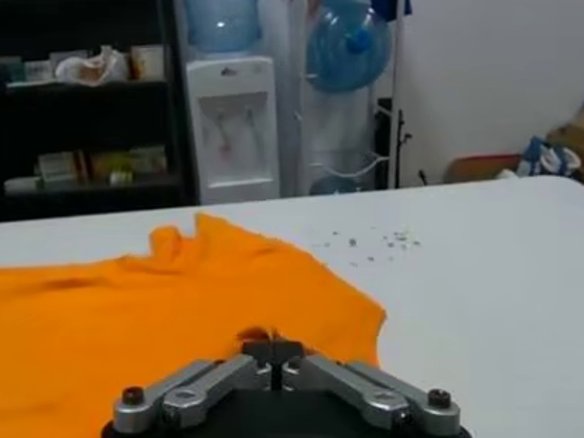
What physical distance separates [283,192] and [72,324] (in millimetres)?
1551

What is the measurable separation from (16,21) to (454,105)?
1.82 m

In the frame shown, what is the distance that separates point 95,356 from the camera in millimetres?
358

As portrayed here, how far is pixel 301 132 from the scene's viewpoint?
1.97 metres

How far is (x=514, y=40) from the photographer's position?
80.22 inches

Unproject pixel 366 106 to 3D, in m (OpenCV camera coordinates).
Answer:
(0.316, -0.481, 2.048)

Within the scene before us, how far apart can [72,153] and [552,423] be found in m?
1.92

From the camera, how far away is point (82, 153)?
6.086 ft

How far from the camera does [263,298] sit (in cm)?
42.9

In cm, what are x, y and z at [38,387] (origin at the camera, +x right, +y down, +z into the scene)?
(-19.0, 12.7, 32.6)

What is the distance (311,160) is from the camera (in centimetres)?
209.5

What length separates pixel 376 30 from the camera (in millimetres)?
1496

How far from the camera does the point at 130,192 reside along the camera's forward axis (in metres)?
1.72

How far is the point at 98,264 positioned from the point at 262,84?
121.7cm

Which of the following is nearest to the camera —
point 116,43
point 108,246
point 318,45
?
point 108,246

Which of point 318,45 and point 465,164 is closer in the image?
point 318,45

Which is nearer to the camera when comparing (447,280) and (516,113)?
(447,280)
